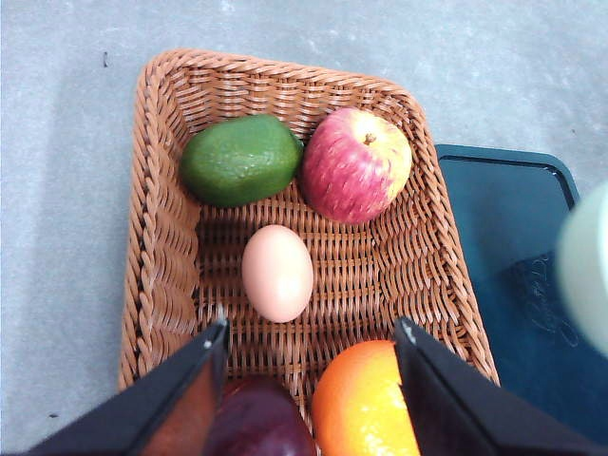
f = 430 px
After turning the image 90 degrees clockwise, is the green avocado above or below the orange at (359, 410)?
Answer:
Above
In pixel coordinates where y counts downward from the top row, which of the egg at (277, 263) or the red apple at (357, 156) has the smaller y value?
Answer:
The red apple
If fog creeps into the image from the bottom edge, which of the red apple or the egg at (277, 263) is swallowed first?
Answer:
The egg
